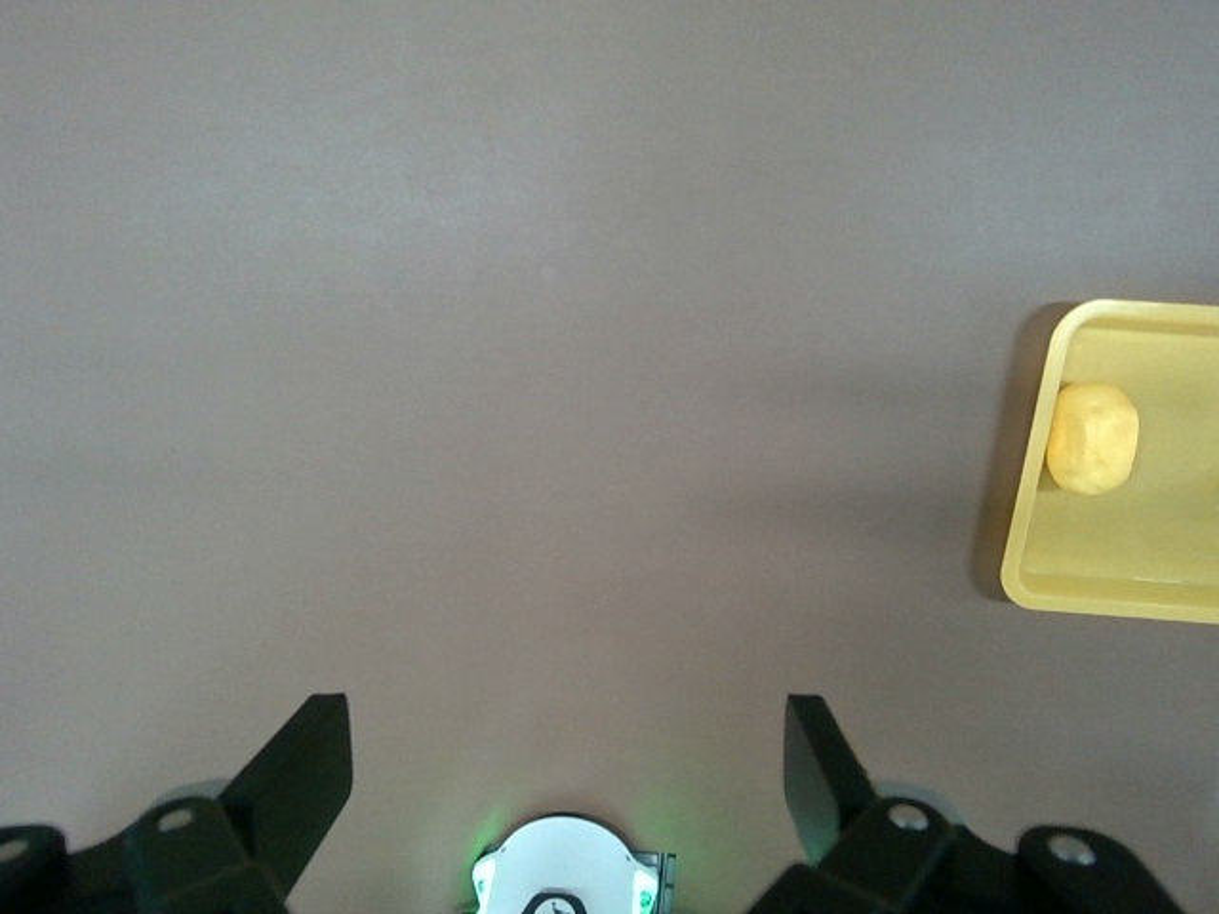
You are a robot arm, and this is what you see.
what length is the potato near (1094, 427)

Approx. 8.9 centimetres.

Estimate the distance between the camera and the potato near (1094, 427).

Approx. 57.2 centimetres.

